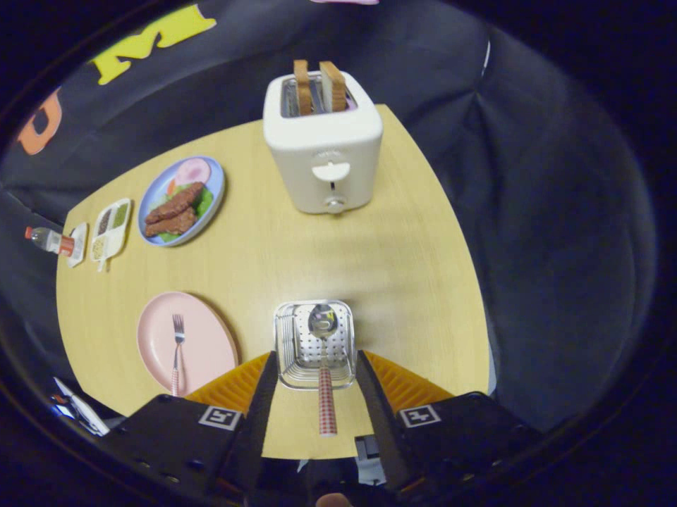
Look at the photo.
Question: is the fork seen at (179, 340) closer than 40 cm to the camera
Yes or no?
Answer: yes

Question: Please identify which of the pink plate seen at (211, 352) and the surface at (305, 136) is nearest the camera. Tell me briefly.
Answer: The surface at (305, 136), I think.

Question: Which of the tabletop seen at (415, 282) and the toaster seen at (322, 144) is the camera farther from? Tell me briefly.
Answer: The tabletop, by depth.

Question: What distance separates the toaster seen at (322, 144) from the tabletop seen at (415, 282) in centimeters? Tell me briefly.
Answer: Straight line: 23.1 cm.

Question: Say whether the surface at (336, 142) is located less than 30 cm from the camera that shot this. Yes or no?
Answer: yes

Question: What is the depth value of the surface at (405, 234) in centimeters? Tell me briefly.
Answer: Roughly 32.8 cm.

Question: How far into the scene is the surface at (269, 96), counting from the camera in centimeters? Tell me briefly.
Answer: Somewhere near 21.3 cm.

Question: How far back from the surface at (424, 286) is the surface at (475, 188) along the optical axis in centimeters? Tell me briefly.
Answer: The gap is 32.2 cm.

